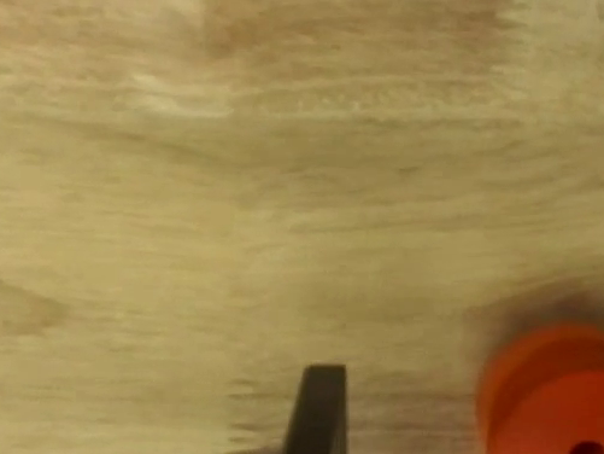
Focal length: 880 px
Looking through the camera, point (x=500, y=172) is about 17 cm away.
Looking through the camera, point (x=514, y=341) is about 17 cm away.
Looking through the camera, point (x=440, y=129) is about 17 cm away.
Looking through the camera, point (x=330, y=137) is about 17 cm away.
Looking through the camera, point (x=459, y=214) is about 17 cm away.
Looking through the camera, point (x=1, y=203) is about 18 cm away.
